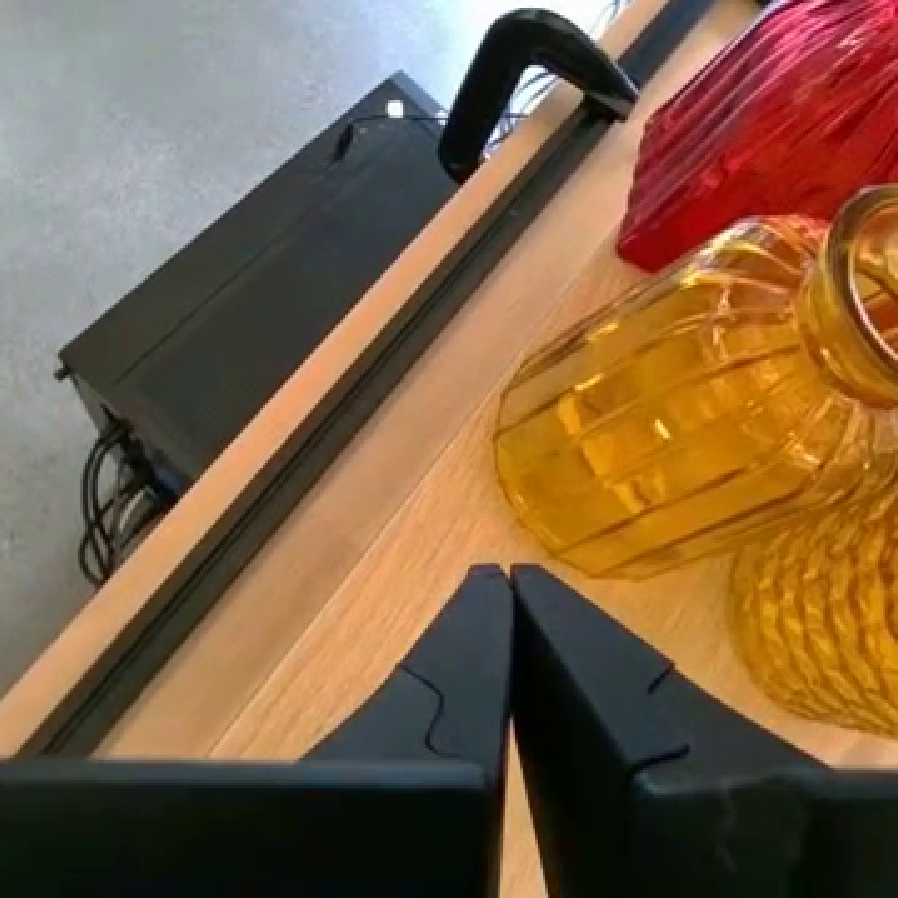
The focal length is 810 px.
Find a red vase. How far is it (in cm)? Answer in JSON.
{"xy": [811, 118], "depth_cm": 19.0}
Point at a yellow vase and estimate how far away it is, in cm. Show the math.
Location: (724, 408)
Endpoints: (684, 261), (834, 503)
Apparent size = √((834 − 684)² + (503 − 261)²) = 285 px
True size ≈ 5.2 cm
Distance = focal length × true size ÷ apparent size = 810 × 5.2 ÷ 285 = 14.8 cm
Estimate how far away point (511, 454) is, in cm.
20.3
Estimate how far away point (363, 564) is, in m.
0.195
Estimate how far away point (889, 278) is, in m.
0.130
